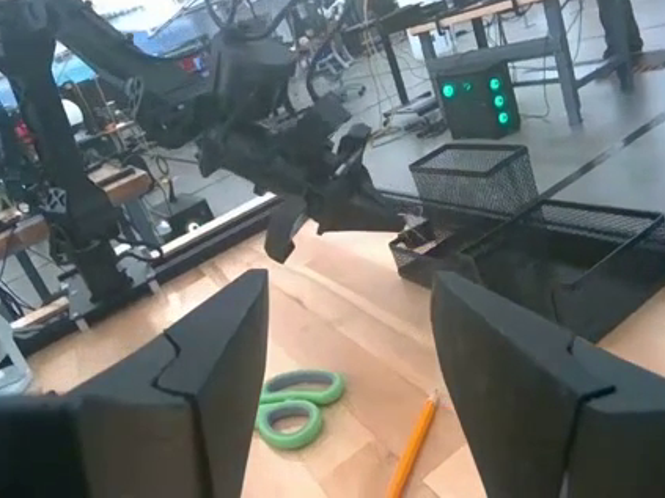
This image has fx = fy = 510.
Operator: 0.18 m forward along the gripper axis — would that still leave it short of the orange pencil @ (x=406, y=464)?
Robot: no
Operator: am i left of the organizer @ (x=573, y=259)
Robot: yes
Operator: Check the distance from my fingertips to the green scissors @ (x=286, y=402). (Unit: m)
Robot: 0.300
Operator: Tell me the along-axis distance from the gripper's tips to the organizer @ (x=573, y=259). (Unit: m)
Robot: 0.290
Operator: The orange pencil @ (x=406, y=464) is the target. How far do I shift sideways and vertically to align? (Unit: m) Positive means right and down.
Robot: [+0.047, +0.187]
